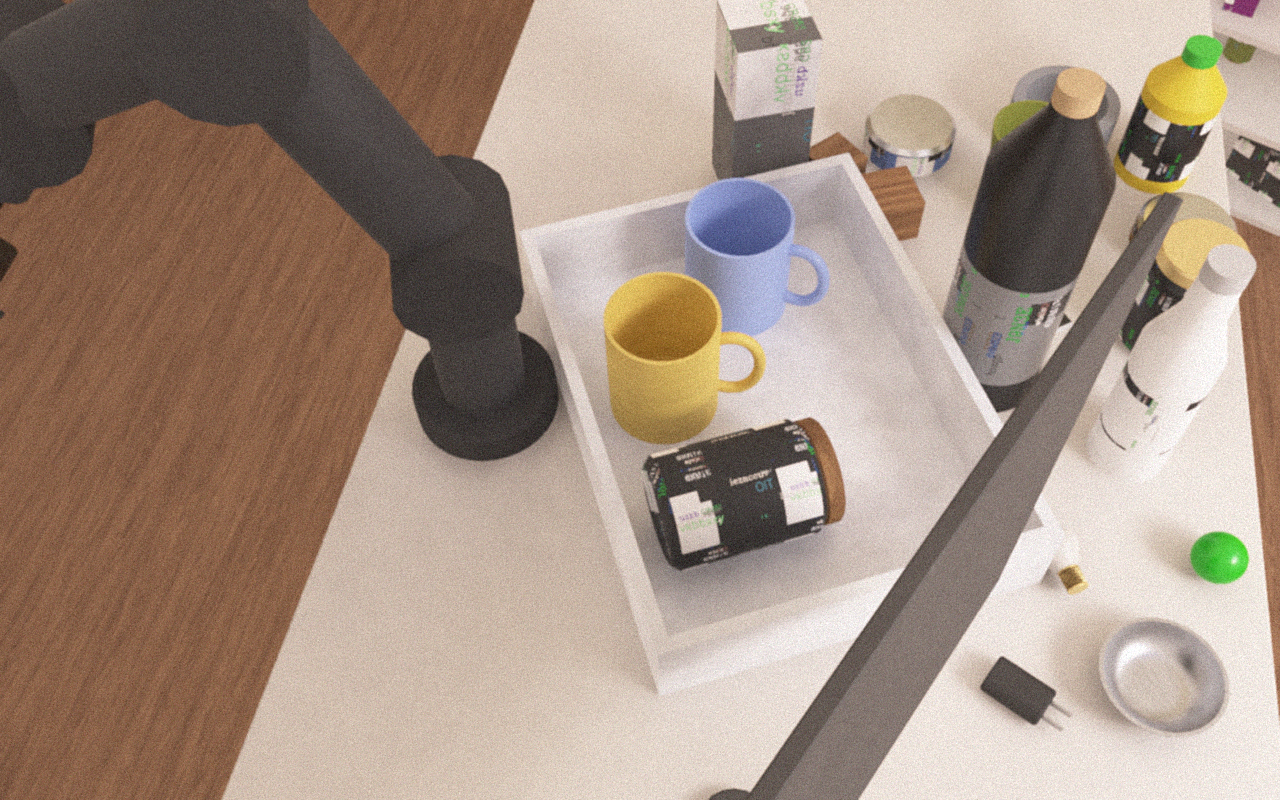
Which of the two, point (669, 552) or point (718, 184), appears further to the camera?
point (718, 184)

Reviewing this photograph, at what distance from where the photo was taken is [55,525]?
78.74 inches

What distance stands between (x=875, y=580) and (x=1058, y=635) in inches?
6.35

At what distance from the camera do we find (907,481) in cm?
96.4

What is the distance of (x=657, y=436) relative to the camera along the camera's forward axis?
3.217 feet

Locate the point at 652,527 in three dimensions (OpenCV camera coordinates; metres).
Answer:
(0.010, 0.100, 0.947)

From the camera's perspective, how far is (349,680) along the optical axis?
34.87 inches

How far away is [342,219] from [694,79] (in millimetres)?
1297

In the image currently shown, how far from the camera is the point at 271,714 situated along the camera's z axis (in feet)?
2.863

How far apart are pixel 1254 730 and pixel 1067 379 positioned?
526mm

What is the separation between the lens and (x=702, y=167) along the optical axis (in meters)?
1.172

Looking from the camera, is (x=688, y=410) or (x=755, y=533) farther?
(x=688, y=410)

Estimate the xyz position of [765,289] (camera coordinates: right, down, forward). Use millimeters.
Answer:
(104, -91, 1004)

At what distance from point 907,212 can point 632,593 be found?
0.442 m

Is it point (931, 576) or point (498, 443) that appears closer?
point (931, 576)

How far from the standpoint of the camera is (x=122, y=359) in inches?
86.30

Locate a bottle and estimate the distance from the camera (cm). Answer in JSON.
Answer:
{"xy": [1172, 119], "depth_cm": 106.5}

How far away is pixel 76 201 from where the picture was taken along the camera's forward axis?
242.1 cm
